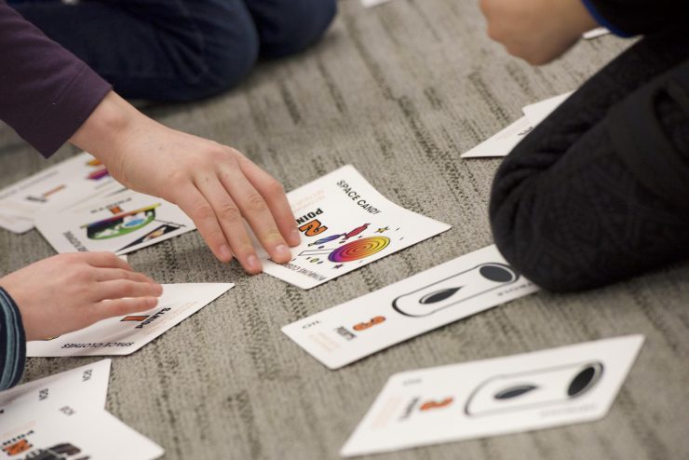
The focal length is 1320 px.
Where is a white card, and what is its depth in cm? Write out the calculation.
Position in the image: (496, 397)
Opposite edges: (343, 447), (630, 366)
Apparent size = √((630 - 343)² + (447 - 366)²) = 298 px
Actual size ≈ 17.5 cm
Distance = focal length × actual size / apparent size = 1320 × 17.5 / 298 = 77.5 cm
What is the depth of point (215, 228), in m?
0.949
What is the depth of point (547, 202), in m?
0.822
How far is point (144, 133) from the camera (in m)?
0.991
